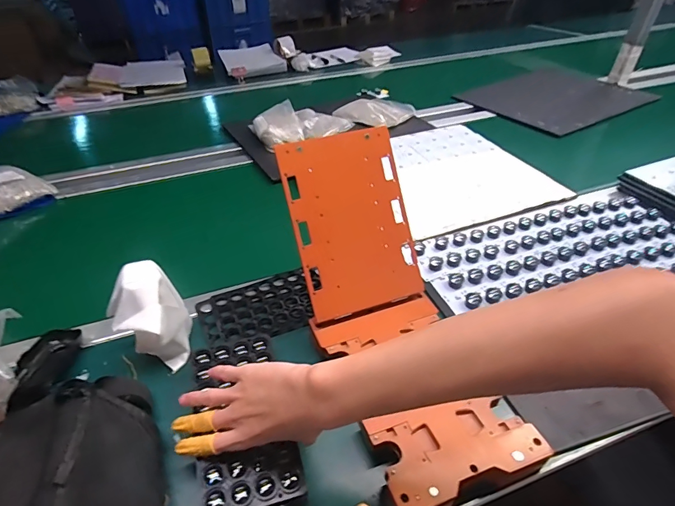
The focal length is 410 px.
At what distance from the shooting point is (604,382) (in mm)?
270

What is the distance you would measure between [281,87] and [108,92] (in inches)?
23.32

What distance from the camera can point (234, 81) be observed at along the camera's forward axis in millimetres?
1411

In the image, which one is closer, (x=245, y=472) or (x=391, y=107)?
(x=245, y=472)

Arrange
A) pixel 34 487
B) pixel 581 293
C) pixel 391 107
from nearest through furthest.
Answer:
pixel 581 293, pixel 34 487, pixel 391 107

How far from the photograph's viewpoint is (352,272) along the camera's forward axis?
0.543 m

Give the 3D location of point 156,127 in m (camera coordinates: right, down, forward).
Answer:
(-0.650, -0.448, 1.410)

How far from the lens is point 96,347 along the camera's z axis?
534mm

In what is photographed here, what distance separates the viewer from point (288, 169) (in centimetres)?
51.5

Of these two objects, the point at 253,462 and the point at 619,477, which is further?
the point at 619,477

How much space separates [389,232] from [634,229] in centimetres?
46.8

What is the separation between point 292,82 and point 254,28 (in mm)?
1110

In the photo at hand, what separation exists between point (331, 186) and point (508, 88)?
1149 mm

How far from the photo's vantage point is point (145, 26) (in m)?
2.225

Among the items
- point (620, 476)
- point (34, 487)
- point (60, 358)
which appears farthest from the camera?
point (620, 476)

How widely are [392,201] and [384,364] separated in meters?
0.297

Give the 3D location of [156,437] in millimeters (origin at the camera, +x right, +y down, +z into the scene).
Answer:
(-200, 203, 433)

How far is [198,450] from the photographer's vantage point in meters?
0.388

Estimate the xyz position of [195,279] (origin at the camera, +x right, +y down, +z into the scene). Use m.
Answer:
(-0.347, 0.063, 0.966)

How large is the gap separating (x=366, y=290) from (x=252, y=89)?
118.1 cm

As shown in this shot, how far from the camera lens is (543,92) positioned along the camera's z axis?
4.431 feet

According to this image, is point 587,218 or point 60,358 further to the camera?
point 587,218

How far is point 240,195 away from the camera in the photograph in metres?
0.952
